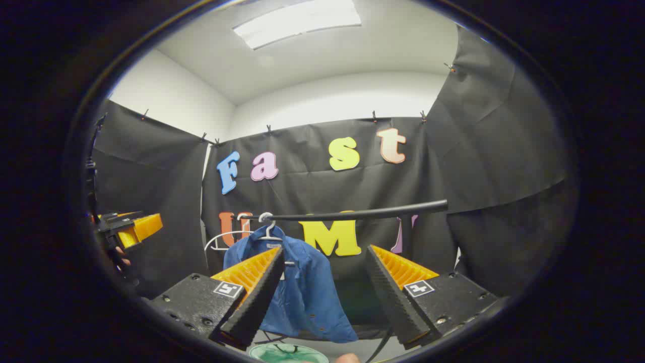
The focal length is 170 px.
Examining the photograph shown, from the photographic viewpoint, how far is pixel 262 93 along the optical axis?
6.516ft

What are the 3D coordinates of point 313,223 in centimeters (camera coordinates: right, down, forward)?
(-5.7, 24.5, 90.4)

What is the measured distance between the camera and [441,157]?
0.854 m

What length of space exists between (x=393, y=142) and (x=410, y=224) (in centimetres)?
96.4

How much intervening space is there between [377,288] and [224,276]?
118 mm

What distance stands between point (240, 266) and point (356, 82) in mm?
2256

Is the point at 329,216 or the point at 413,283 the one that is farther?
the point at 329,216

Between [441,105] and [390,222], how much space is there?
0.946 metres

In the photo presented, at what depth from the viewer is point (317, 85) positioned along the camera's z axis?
181.6 centimetres

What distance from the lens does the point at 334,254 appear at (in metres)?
0.848

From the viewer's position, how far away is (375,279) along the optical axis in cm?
10.9

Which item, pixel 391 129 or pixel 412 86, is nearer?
pixel 391 129

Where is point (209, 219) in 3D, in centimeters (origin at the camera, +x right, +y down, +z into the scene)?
(-87.7, 29.6, 98.5)

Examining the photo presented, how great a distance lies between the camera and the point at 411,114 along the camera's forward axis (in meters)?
1.118

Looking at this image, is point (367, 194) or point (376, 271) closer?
point (376, 271)

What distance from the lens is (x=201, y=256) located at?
0.694 m

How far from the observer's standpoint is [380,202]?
3.015 ft

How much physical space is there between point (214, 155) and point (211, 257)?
3.091 feet

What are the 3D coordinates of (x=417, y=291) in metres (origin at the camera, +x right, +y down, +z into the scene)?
(0.055, 0.069, 0.061)

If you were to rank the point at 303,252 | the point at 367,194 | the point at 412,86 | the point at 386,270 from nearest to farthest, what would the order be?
the point at 386,270 < the point at 303,252 < the point at 367,194 < the point at 412,86

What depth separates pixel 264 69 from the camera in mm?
1557

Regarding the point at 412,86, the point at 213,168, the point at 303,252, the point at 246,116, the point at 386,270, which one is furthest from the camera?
the point at 246,116

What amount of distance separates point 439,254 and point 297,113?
6.742 ft
